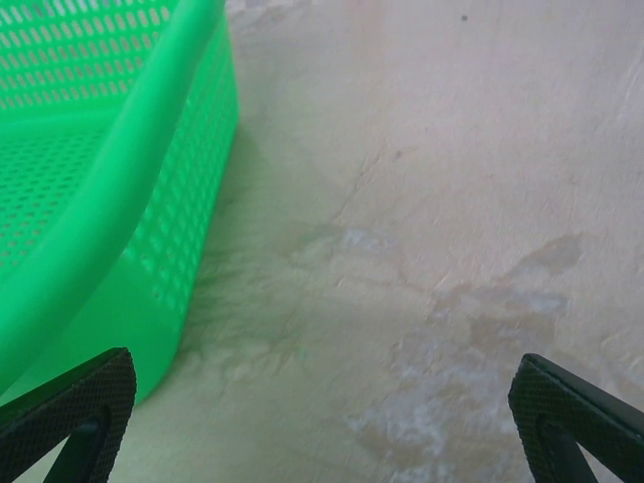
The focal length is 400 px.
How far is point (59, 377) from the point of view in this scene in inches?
3.05

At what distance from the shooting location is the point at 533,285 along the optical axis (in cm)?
15.1

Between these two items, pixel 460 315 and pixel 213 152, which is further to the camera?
pixel 213 152

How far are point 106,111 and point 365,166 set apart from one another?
7.12 inches

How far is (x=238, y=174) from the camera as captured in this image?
0.22 meters

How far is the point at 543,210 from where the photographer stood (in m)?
0.17

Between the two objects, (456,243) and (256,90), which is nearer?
(456,243)

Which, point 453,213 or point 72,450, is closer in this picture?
point 72,450

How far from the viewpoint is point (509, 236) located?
0.17 meters

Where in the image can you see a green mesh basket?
(101, 152)

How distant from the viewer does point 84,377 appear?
0.258 feet

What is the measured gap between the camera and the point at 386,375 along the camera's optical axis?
0.463ft

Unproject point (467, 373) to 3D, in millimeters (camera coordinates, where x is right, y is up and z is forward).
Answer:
(51, -47, 136)

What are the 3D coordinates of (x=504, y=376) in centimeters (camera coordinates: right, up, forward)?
(6.3, -4.7, 13.4)

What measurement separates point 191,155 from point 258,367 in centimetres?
8.8

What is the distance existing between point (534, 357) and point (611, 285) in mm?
82

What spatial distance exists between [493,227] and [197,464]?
0.15 meters

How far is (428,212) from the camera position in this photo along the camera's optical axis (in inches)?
7.10
